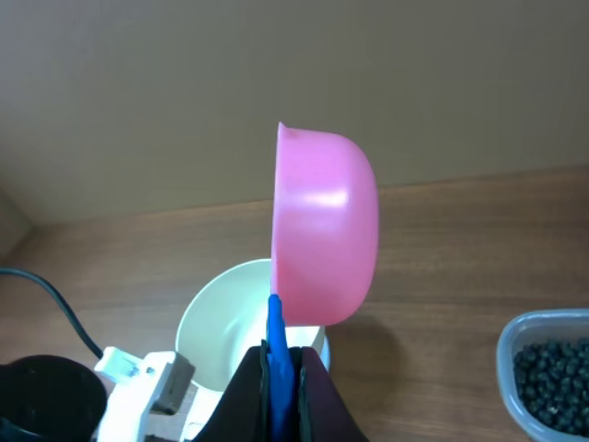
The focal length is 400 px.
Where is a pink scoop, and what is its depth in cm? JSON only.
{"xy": [324, 241], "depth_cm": 10.7}
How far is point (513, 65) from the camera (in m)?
0.488
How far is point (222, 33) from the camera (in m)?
0.550
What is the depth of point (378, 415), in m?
0.408
